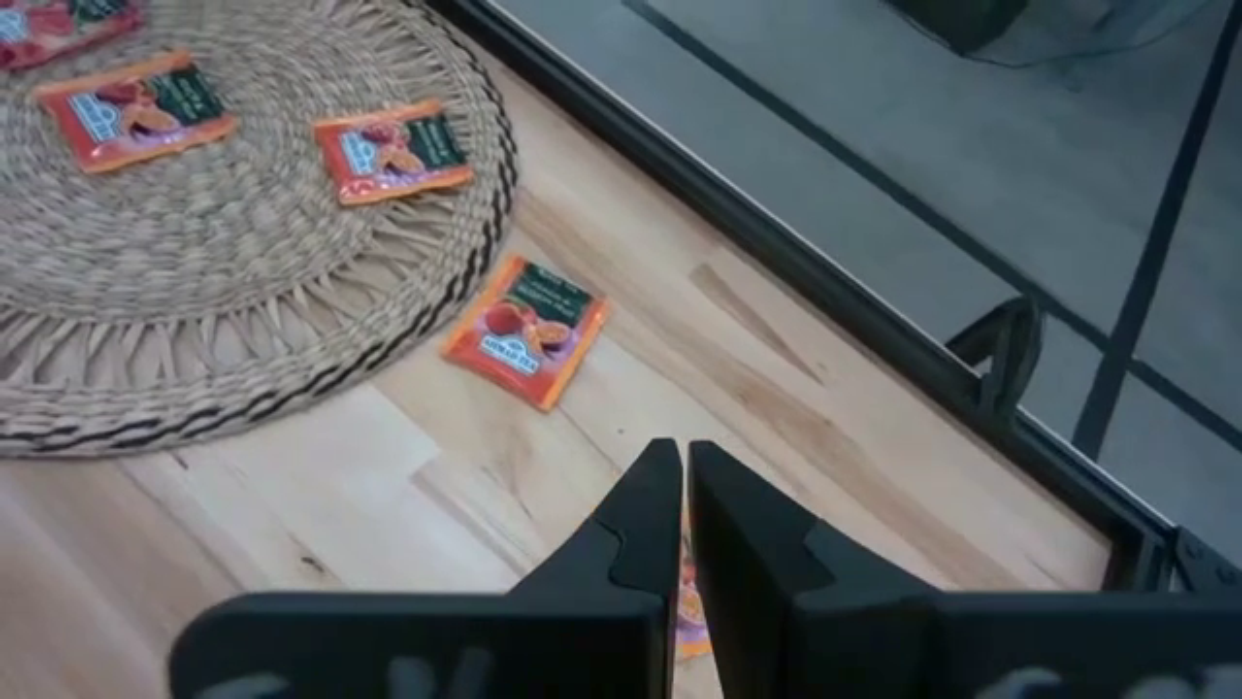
The strawberry tea sachet at x=394, y=156 gets reached by a sideways scan starting at the image centre if the scan goes which way, right or left? Left.
If you scatter-plot the objects' pixel coordinates on matplotlib's default y-up axes without inverting them, which of the strawberry tea sachet at x=394, y=156 or the orange sachet at x=528, y=329 is plotted lower? The strawberry tea sachet.
To centre the strawberry tea sachet at x=394, y=156 in a zoomed-in view, which direction should the image itself be dragged, left or right? Right.
